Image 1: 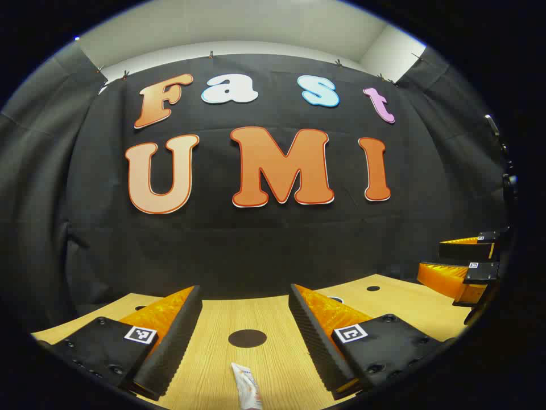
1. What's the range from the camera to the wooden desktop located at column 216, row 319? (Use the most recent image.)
approximately 40.4 centimeters
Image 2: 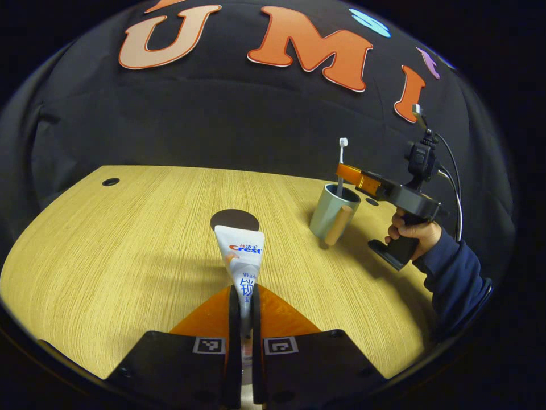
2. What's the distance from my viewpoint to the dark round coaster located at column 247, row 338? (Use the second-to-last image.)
approximately 31.5 centimeters
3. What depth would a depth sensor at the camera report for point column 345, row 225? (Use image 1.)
approximately 68.7 centimeters
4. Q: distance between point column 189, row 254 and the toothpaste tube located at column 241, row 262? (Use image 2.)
approximately 21.7 centimeters
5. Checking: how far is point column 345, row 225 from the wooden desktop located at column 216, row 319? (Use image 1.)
approximately 59.2 centimeters
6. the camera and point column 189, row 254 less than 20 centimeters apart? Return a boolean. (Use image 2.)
false
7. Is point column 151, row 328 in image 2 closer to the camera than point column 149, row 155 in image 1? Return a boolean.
true
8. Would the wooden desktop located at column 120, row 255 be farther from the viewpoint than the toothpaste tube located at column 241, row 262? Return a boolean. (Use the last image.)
true
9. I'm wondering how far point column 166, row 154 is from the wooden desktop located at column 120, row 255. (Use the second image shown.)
approximately 50.4 centimeters
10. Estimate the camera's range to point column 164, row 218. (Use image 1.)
approximately 55.8 centimeters
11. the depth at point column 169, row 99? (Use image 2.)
approximately 44.9 centimeters
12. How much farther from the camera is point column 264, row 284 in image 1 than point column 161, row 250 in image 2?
32.2 centimeters
